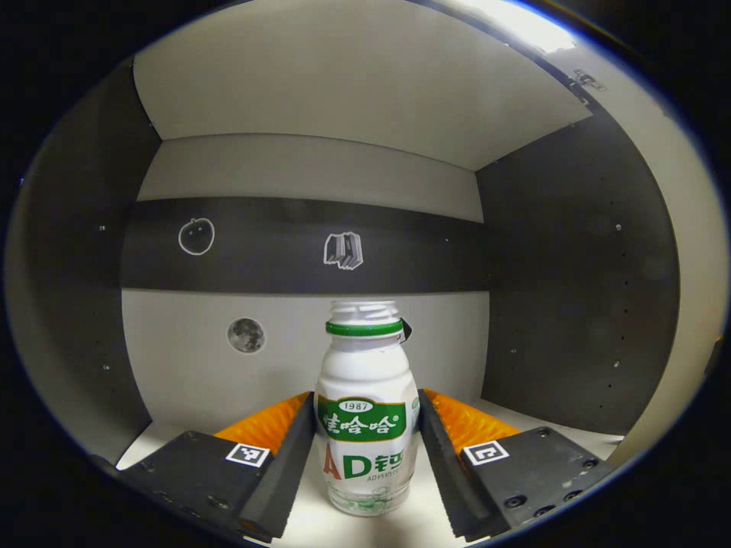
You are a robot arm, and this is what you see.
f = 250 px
Query: Can you tell me which is farther away, the round moon sticker at (x=246, y=336) or the bottle at (x=365, y=415)?
Result: That would be the round moon sticker.
Query: What depth does the camera see the point at (x=404, y=151) at?
Result: It's roughly 0.316 metres from the lens.
Query: Tell me how far into the scene the point at (x=511, y=129) sits, measured from the camera.
Result: It's about 0.228 metres away.
